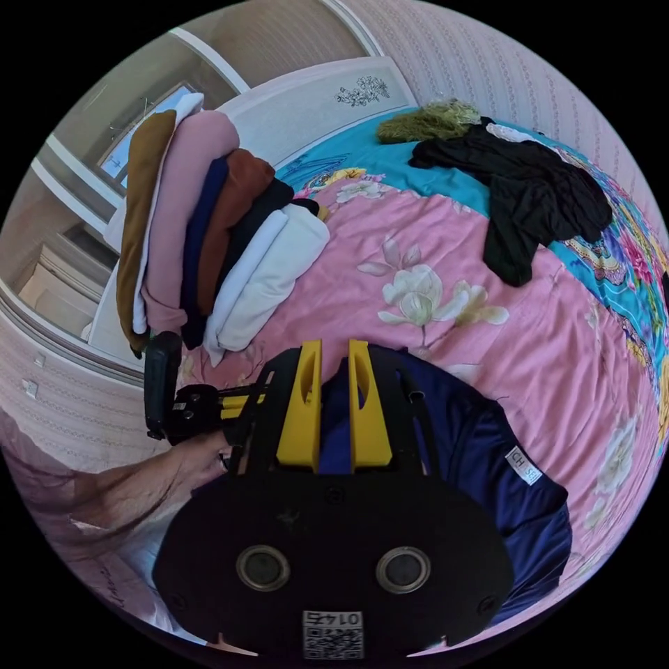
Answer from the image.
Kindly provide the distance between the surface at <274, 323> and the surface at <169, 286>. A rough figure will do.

Straight line: 179 millimetres.

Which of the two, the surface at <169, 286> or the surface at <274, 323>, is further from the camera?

Farther: the surface at <274, 323>

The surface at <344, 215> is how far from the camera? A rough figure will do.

353 millimetres.

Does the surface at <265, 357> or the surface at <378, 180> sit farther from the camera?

The surface at <378, 180> is deeper.

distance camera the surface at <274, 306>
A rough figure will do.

Its depth is about 329 millimetres.

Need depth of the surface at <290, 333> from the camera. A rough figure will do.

Close to 307 millimetres.

